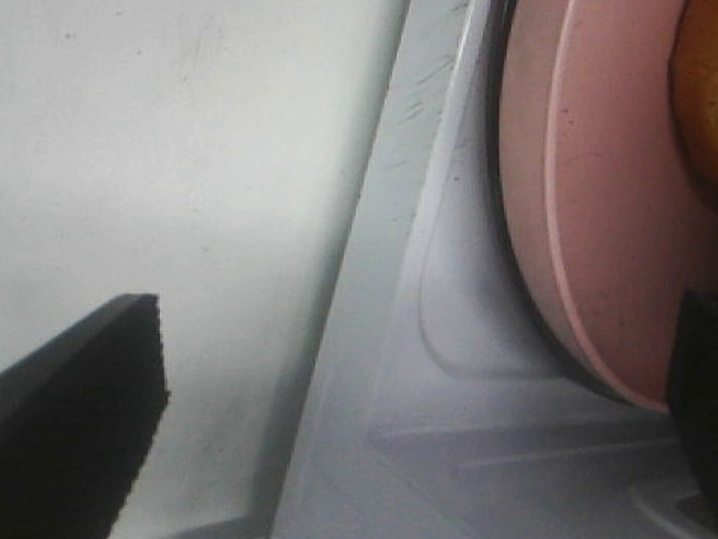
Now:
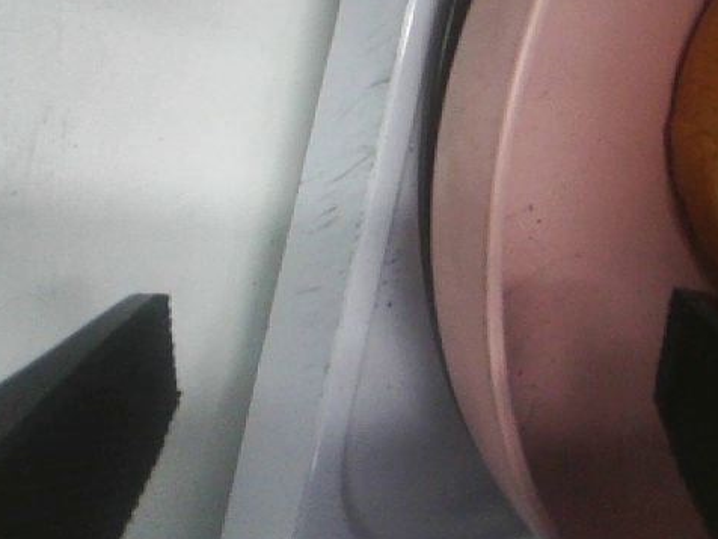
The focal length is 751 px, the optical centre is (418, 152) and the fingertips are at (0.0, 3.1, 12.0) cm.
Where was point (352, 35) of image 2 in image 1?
out of view
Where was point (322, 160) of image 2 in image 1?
[408, 69]
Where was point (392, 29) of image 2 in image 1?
out of view
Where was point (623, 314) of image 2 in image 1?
[633, 203]
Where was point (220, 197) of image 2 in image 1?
[327, 97]
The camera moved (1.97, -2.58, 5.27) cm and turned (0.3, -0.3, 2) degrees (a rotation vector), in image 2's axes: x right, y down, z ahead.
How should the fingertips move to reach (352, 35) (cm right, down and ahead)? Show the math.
Same point in image 1: out of view, so can't triangulate
Depth ≈ 17.4 cm
Right of the camera = (x - centre x) * depth / focal length = (352 - 418) * 17.4 / 751 = -1.5 cm
Down from the camera = (y - centre y) * depth / focal length = (35 - 152) * 17.4 / 751 = -2.7 cm
Offset = (right, down, depth) - fingertips = (-1.5, -2.7, 17.4) - (0.0, 3.1, 12.0) = (-1.5, -5.8, 5.4) cm
Between the fingers? no
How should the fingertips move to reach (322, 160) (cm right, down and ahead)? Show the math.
Same point in image 1: (408, 69)
Lens distortion: small
Without the rotation = (408, 69) rotated by (-0.3, 0.3, -2) degrees = (409, 73)
Parallax in x = 409 - 322 = 87 px
Pixels from centre = 409 - 418 = -9 px
Depth = (focal length * move right - pixels from centre * move ahead) / parallax = (751 * 1.97 - (-9) * 5.27) / 87 = (1479.47 - (-47.43)) / 87 = 1526.9 / 87 = 17.6 cm
Right of the camera = (x - centre x) * depth / focal length = (322 - 418) * 17.6 / 751 = -2.2 cm
Down from the camera = (y - centre y) * depth / focal length = (160 - 152) * 17.6 / 751 = 0.2 cm
Offset = (right, down, depth) - fingertips = (-2.2, 0.2, 17.6) - (0.0, 3.1, 12.0) = (-2.2, -2.9, 5.6) cm
Between the fingers? no
